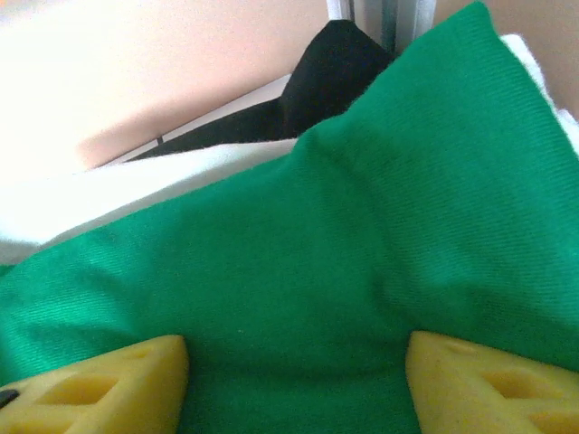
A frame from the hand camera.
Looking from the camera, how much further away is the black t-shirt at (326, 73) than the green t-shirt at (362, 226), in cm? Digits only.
4.6
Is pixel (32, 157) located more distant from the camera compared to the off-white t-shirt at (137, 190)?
Yes
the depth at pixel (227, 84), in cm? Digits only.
21.7
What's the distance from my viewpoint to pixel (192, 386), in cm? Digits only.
9.3
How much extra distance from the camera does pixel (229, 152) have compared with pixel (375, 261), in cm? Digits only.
2.4
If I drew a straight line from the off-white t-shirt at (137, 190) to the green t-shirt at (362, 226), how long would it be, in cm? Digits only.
6.9
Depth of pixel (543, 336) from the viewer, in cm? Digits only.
6.7
